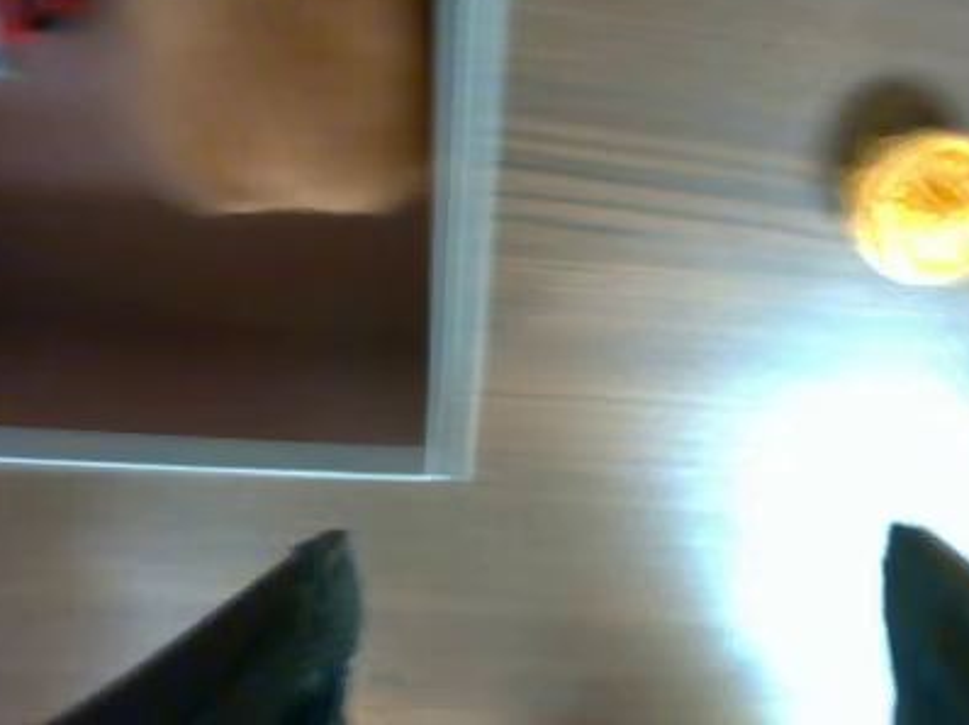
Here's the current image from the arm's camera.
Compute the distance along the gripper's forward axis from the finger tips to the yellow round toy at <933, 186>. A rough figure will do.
approximately 18 centimetres
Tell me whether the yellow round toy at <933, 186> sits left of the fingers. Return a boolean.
false
